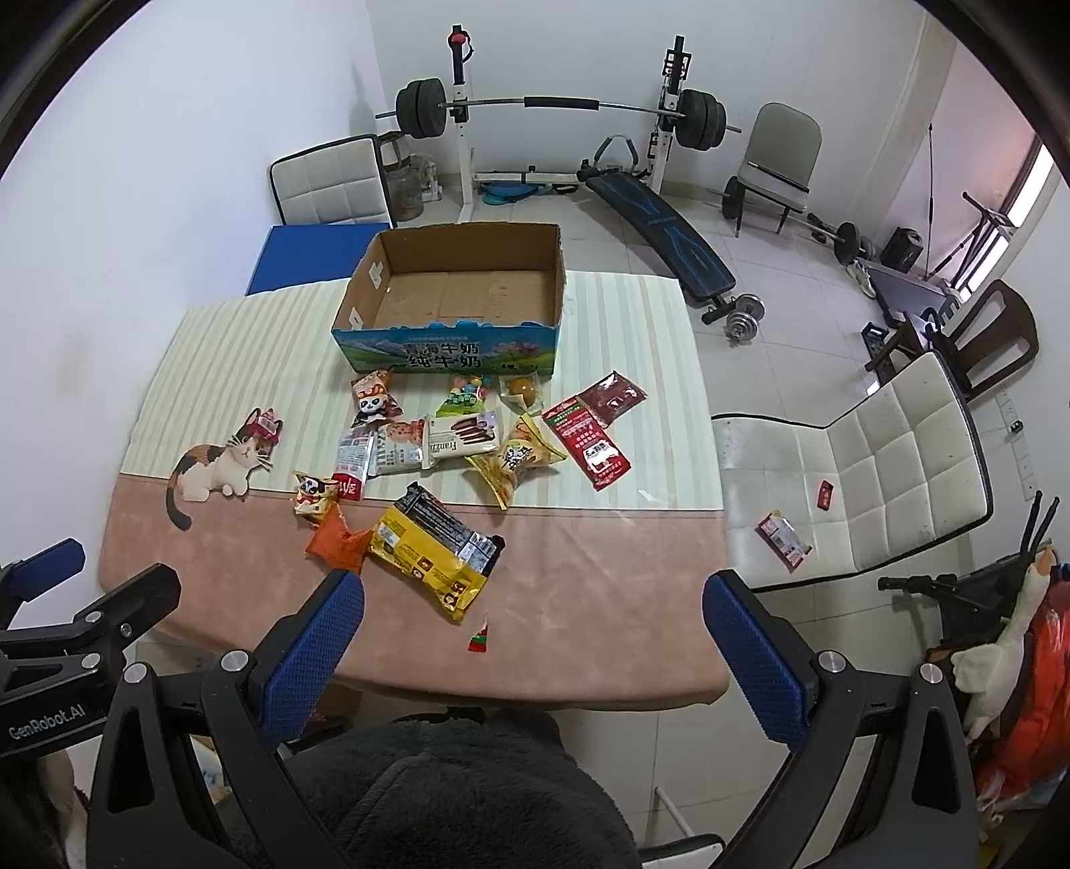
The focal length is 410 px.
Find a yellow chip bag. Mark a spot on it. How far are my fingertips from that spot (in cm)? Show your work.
Where the fingertips would meet: at (545, 566), depth ≈ 12.9 cm
Yellow chip bag: at (525, 448), depth ≈ 55.2 cm
Ahead = object depth - fingertip depth = 55.2 - 12.9 = 42.3 cm
Right of the fingertips ≈ -2.2 cm
Down from the fingertips ≈ -4.2 cm
Distance = sqrt(ahead^2 + right^2 + down^2) = sqrt(42.3^2 + (-2.2)^2 + (-4.2)^2) = 42.6 cm
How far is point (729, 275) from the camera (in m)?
1.628
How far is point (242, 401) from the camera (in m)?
0.590
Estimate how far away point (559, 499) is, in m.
0.543
